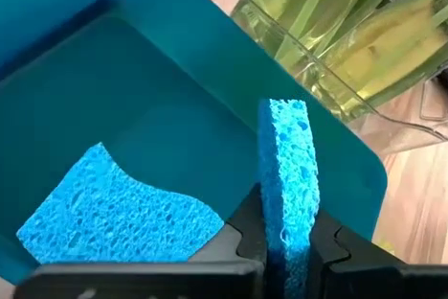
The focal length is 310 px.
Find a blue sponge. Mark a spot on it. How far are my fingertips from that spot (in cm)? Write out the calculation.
Where the fingertips would meet: pixel (279, 201), depth ≈ 11.0 cm
Blue sponge: pixel (288, 164), depth ≈ 8.6 cm
Forward = object depth - fingertip depth = 8.6 - 11.0 = -2.4 cm
Right of the fingertips ≈ 0.0 cm
Down from the fingertips ≈ -1.4 cm
Distance = √(forward² + right² + down²) = √((-2.4)² + 0.0² + (-1.4)²) = 2.8 cm
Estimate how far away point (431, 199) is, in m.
0.368
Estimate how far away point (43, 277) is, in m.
0.034
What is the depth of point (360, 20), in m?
0.229
